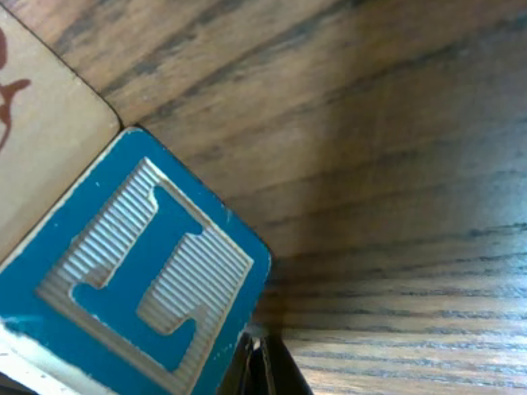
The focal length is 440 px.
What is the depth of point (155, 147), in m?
0.061
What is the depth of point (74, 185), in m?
0.055
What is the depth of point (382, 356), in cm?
8.5
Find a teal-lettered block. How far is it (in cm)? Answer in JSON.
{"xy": [134, 277], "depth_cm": 5.9}
